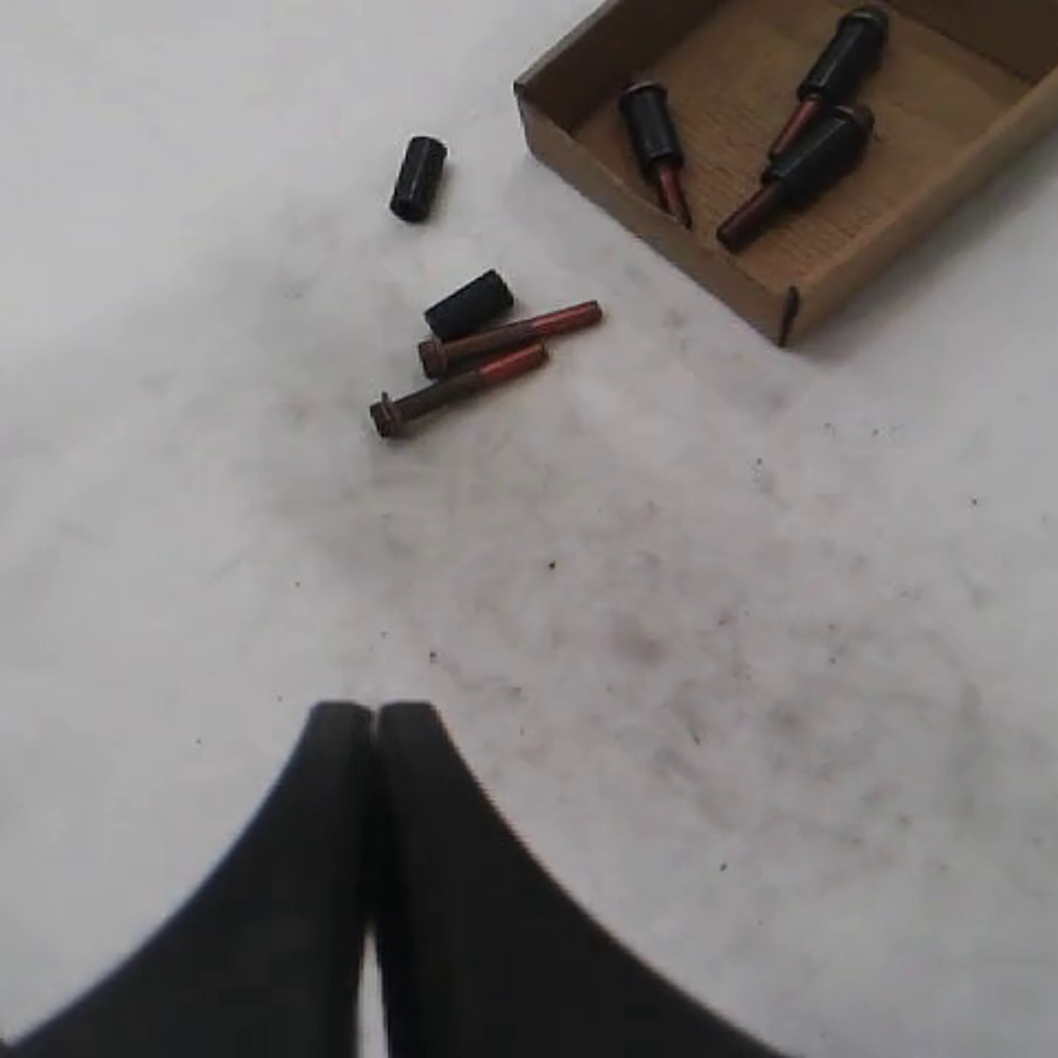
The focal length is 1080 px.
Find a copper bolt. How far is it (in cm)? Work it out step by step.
Position in the image: (444, 358)
Edge pixels: (421, 362), (601, 319)
Apparent size = √((601 - 421)² + (362 - 319)²) = 185 px
True size ≈ 7.3 cm
Distance from the camera = focal length × true size / apparent size = 1080 × 7.3 / 185 = 42.6 cm
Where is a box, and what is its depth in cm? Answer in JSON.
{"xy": [977, 78], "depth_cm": 42.7}
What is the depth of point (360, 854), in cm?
9.2
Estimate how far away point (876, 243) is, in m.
0.375
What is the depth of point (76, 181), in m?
0.544
